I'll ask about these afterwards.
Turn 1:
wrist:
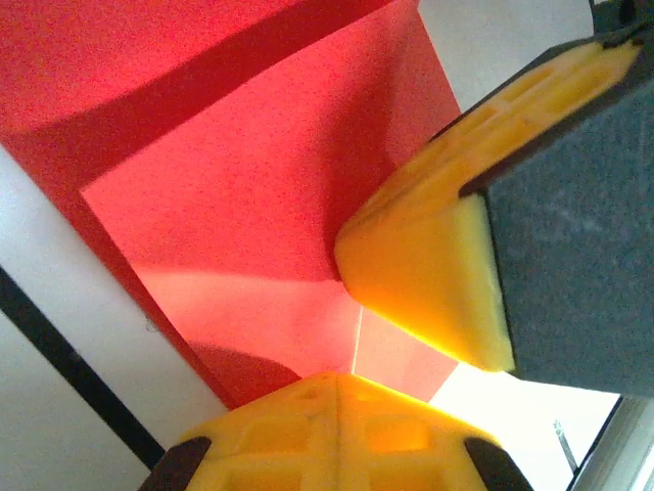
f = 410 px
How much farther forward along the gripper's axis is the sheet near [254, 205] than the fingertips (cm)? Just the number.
1.0
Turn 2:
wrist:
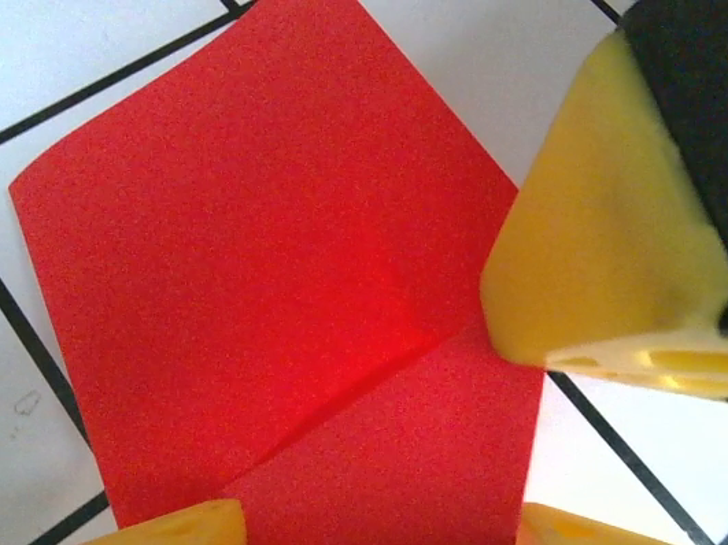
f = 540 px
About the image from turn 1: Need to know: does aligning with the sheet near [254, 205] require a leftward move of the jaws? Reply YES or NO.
YES
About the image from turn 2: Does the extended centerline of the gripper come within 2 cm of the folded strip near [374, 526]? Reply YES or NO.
YES
